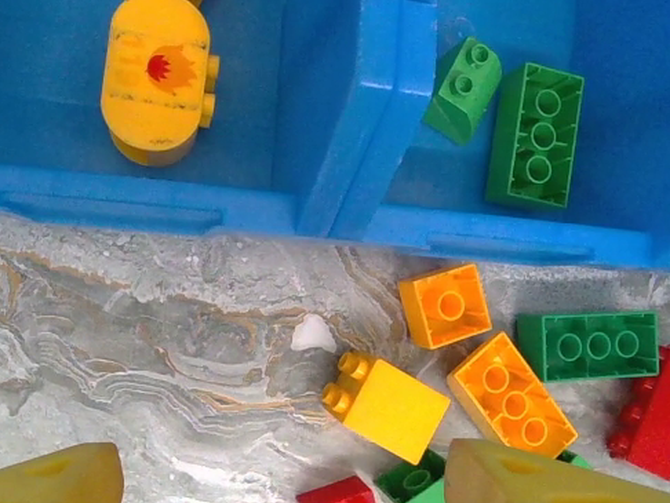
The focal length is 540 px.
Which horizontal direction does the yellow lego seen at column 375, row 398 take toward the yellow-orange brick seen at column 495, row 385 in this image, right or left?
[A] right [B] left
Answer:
A
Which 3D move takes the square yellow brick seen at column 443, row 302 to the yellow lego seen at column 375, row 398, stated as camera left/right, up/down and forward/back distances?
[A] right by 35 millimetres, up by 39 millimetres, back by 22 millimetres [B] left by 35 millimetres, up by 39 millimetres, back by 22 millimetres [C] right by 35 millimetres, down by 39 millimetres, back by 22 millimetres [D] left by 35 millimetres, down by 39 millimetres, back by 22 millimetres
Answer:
D
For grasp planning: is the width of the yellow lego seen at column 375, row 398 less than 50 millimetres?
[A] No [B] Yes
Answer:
B
